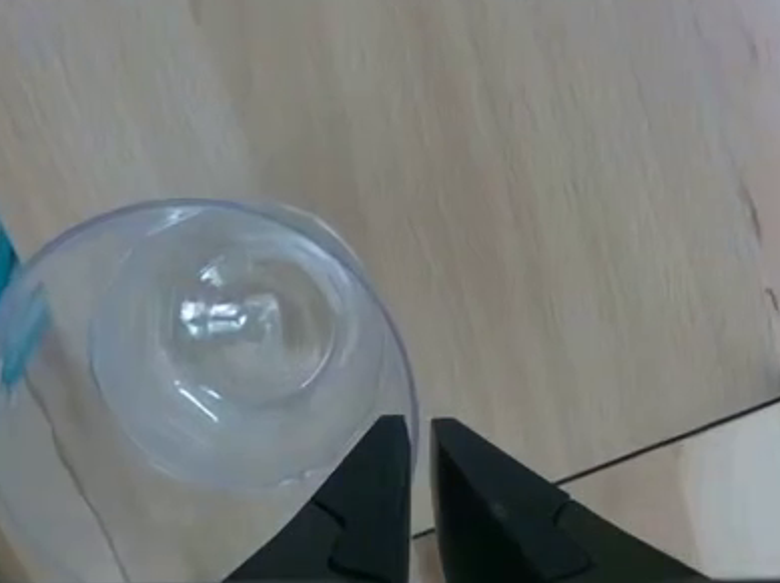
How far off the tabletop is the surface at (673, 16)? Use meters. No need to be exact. Approx. 0.00 meters.
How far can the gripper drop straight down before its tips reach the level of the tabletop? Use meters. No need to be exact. Approx. 0.08 meters.
